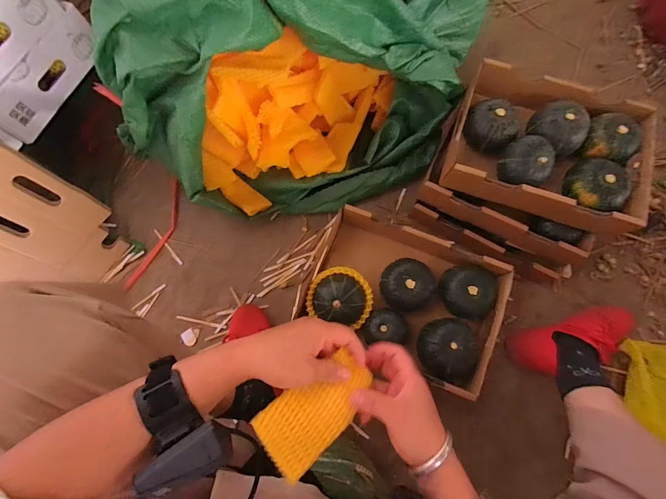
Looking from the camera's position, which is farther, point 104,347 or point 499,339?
point 499,339

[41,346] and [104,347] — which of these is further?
[104,347]

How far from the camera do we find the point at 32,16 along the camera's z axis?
21.54 inches

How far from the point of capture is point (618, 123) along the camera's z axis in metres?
0.54

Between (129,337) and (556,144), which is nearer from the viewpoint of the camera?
(129,337)

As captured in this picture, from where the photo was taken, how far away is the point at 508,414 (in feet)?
2.08

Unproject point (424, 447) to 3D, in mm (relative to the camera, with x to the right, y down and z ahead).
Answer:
(88, 189, 303)

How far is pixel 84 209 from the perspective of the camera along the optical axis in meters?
0.62

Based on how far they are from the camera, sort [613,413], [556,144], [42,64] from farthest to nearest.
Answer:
[42,64] > [556,144] > [613,413]

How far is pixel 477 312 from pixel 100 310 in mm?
519

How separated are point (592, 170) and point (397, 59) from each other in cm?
37.3

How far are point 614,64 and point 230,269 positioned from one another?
1149 mm

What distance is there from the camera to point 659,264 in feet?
2.29

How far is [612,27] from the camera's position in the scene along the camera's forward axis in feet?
2.90

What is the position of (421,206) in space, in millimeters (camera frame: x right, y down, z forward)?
(176, -87, 635)

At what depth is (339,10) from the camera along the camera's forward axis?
470mm

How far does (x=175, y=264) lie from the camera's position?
68.4 centimetres

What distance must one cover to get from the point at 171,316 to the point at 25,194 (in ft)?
1.06

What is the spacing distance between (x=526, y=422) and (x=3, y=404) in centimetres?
76.5

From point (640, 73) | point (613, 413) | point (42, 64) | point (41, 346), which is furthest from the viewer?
point (640, 73)

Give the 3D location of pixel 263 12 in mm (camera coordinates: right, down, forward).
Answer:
(-89, -301, 404)

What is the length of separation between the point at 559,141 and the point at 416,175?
0.874 feet

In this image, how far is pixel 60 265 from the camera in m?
0.63
